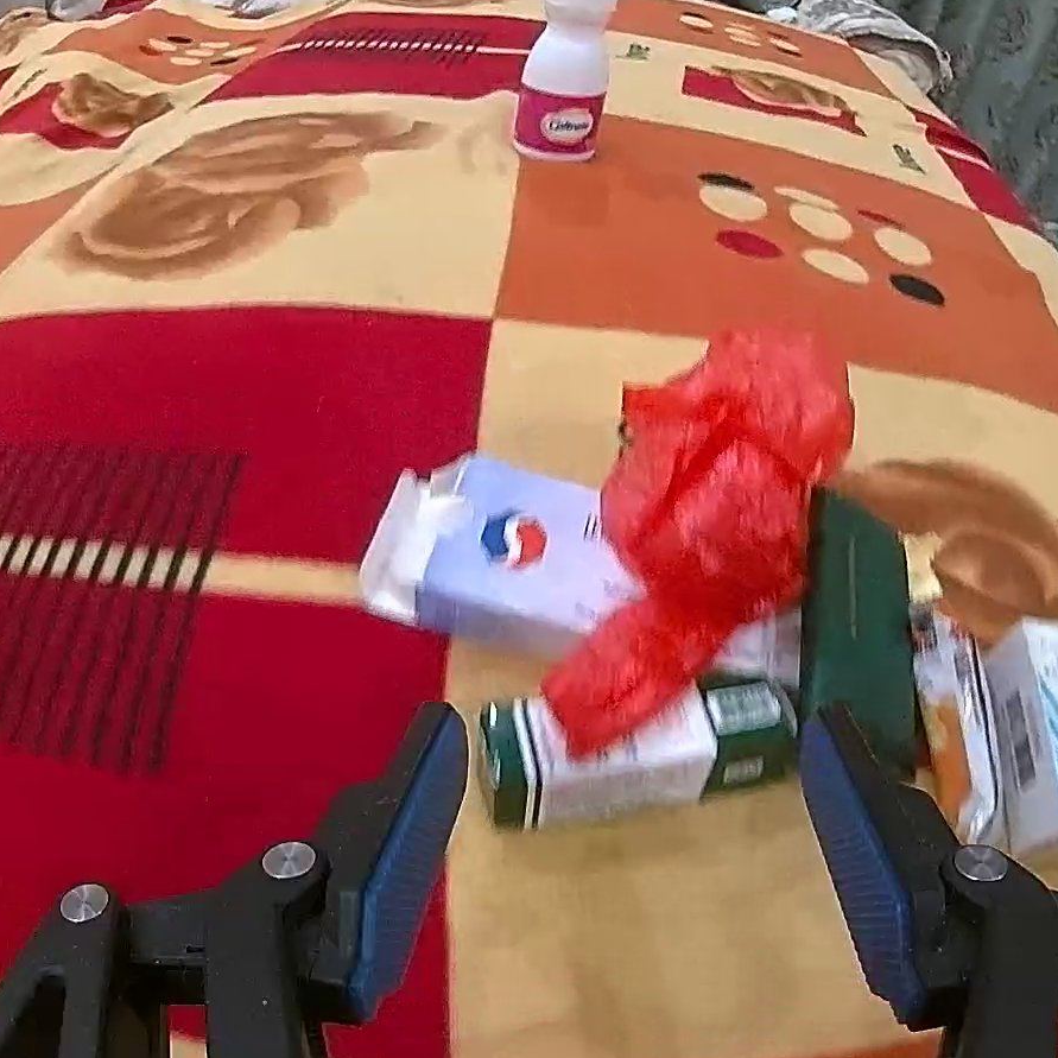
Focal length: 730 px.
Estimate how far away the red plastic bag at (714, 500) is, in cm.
18.0
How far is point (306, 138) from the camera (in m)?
0.343
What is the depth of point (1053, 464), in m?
0.300
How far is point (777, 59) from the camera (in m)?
0.630
